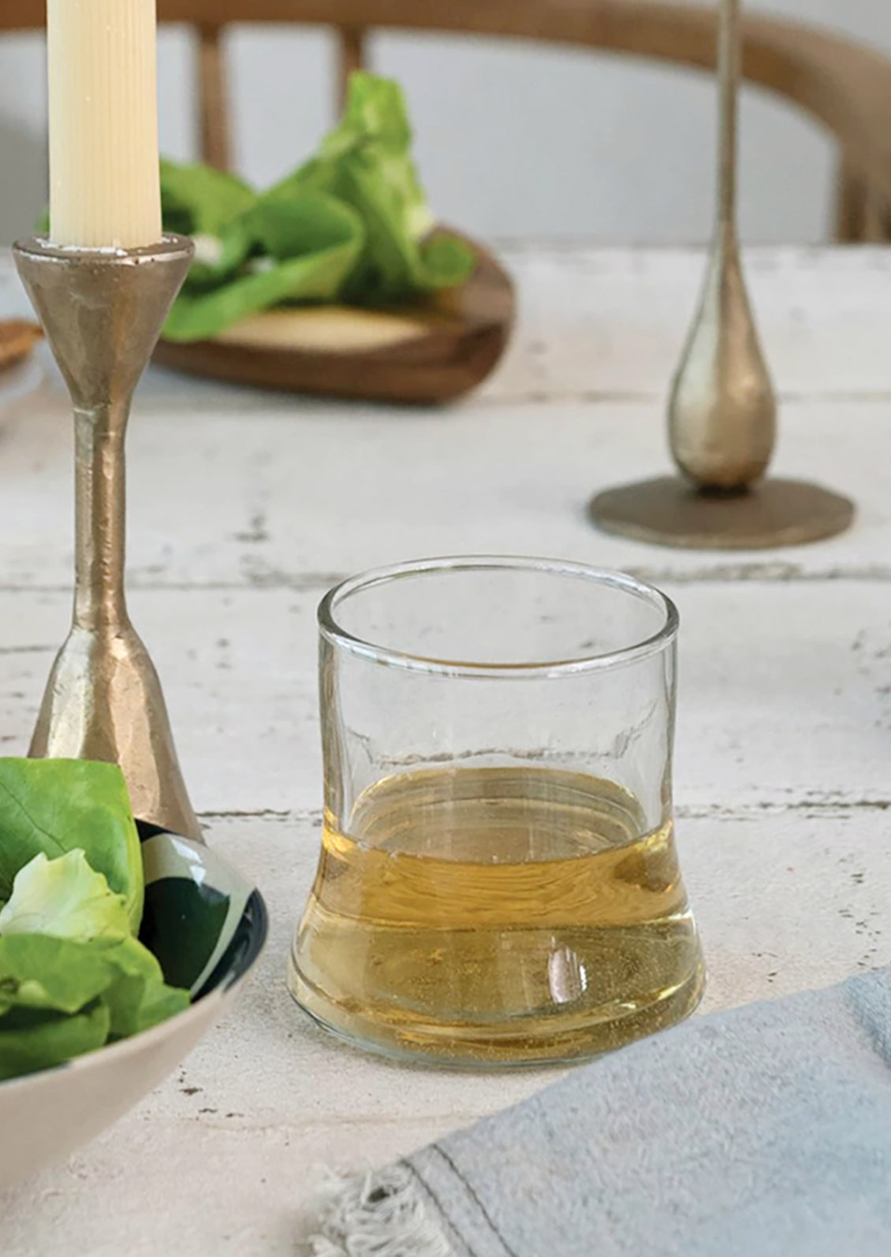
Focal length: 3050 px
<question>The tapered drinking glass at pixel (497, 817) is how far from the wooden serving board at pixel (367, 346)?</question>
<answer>22.5 in</answer>
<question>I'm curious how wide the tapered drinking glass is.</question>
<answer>Close to 3.0 in.</answer>
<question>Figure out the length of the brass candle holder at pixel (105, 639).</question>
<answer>Somewhere around 5.3 in.</answer>
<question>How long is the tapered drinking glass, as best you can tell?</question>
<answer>I'd put the tapered drinking glass at 4.4 in.</answer>
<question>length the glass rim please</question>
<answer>About 3.2 in, I think.</answer>
